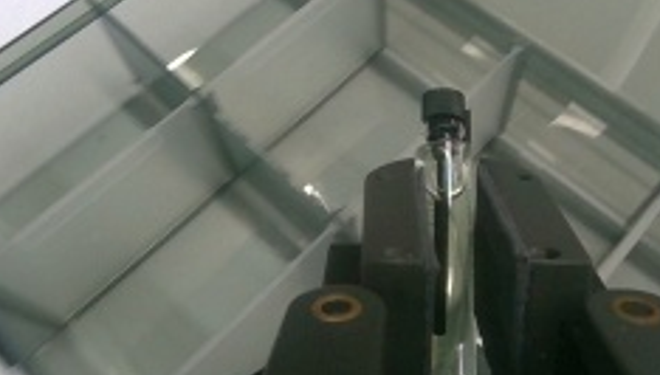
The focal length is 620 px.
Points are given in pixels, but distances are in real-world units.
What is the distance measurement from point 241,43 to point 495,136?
3.54 inches

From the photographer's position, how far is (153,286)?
17.3 centimetres

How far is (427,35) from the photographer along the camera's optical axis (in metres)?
0.20

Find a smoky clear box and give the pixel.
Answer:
(145, 184)

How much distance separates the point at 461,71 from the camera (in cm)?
19.4

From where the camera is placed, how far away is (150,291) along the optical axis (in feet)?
0.56

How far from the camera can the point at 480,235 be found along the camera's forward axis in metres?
0.09

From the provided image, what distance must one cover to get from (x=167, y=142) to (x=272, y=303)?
0.06m

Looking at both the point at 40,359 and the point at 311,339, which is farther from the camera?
the point at 40,359

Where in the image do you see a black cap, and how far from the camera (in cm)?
(441, 108), 9.7 cm

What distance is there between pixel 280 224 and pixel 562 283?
0.11m

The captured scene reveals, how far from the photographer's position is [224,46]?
8.21 inches

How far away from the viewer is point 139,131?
0.644 feet

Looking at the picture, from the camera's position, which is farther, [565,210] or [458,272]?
[565,210]

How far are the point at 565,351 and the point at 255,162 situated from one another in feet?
0.34

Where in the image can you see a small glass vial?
(447, 212)

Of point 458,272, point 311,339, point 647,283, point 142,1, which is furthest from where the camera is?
point 142,1

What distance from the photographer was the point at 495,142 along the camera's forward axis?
0.593 ft

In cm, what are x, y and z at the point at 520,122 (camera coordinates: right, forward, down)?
(5.8, 18.3, -2.0)

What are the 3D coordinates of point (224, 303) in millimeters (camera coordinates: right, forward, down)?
(-28, 169, 31)
